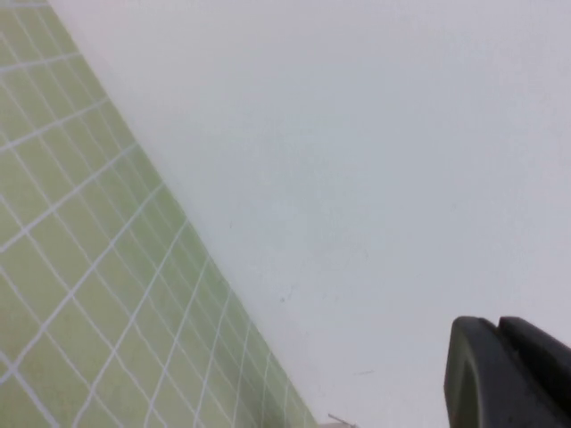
(1) closer to camera: pixel (x=276, y=358) or pixel (x=302, y=24)?
Solution: Pixel (x=302, y=24)
(2) Which sits closer to the camera, pixel (x=161, y=234) or pixel (x=206, y=218), in this frame?
Solution: Pixel (x=161, y=234)
(3) Estimate how far from the lens the white wall @ (x=375, y=160) is. A rough figure will do.
Solution: 22 inches
(4) Estimate the camera's range to pixel (x=103, y=91). A rough figure will do.
Solution: 22 inches
(5) Calculate the distance from pixel (x=372, y=79) to the white wall @ (x=375, y=160). A rough figure will do.
Solution: 3 inches
(6) In this picture, how far from the camera is pixel (x=431, y=131)? A rough figure will do.
Solution: 21 inches
(7) Let me know the depth of pixel (x=372, y=79). A rough figure will do.
Solution: 21 inches
(8) Any idea how far pixel (x=206, y=218) is from pixel (x=276, y=358)? A rough figure will do.
Solution: 8 inches
